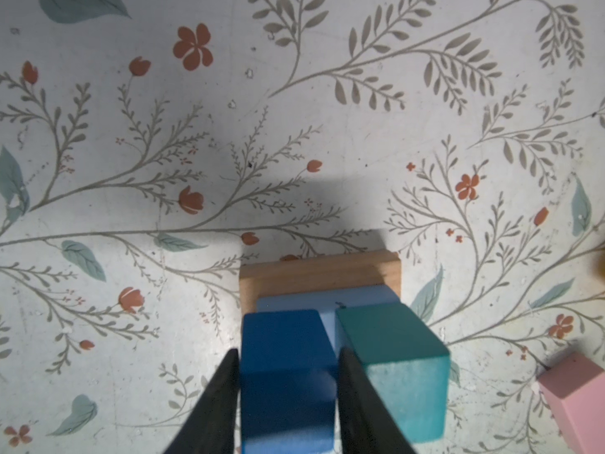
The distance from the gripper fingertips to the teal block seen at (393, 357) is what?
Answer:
Estimated at 3.5 centimeters.
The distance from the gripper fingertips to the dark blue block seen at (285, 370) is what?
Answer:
Estimated at 1.4 centimeters.
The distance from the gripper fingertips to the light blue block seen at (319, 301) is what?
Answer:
Estimated at 3.1 centimeters.
